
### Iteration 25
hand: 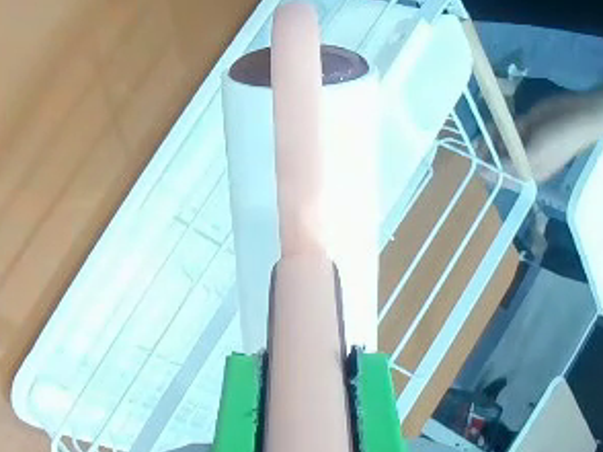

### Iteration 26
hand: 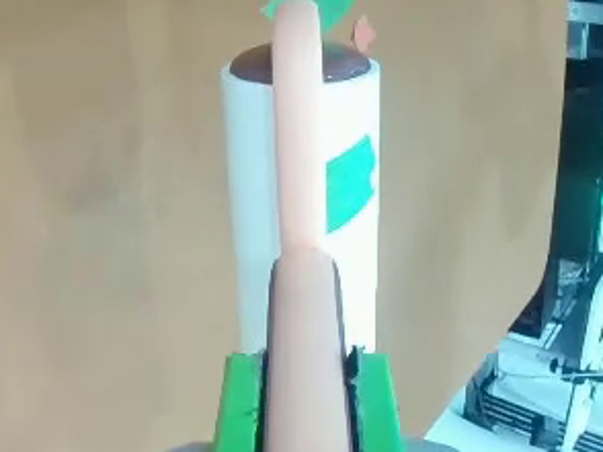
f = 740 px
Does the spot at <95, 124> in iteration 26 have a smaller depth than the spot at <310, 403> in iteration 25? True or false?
False
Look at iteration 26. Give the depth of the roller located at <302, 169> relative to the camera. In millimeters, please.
172 millimeters
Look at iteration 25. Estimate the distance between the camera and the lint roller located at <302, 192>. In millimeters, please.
168 millimeters
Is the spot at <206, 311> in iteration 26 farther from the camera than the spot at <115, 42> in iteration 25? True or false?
False
